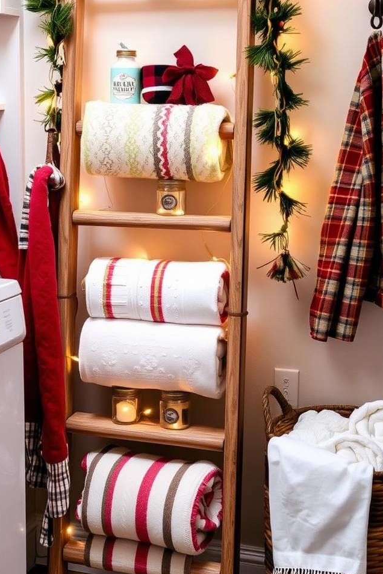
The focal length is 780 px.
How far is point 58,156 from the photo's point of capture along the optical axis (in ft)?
6.46

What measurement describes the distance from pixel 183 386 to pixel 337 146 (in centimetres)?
69

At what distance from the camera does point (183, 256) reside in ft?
6.65

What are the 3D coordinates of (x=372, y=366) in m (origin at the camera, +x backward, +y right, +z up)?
(-1.97, 0.45, -0.20)

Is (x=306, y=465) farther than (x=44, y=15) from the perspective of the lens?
No

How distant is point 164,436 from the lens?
1.86m

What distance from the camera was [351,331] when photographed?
72.0 inches

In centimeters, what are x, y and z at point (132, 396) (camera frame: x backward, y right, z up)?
(-192, -14, -27)

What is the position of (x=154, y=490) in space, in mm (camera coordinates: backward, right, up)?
(-1835, -87, -473)

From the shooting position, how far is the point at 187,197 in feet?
6.57

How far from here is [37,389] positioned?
1.81m

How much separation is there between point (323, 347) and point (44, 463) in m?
0.74

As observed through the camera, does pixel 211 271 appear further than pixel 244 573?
No

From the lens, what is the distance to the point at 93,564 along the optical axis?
193 cm

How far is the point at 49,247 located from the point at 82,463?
0.58 m

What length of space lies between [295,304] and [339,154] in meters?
0.40

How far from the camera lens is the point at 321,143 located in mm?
1910

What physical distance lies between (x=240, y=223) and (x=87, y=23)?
2.32 ft

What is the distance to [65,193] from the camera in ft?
6.12

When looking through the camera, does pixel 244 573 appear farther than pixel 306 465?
Yes

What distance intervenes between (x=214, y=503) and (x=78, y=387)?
1.71 ft
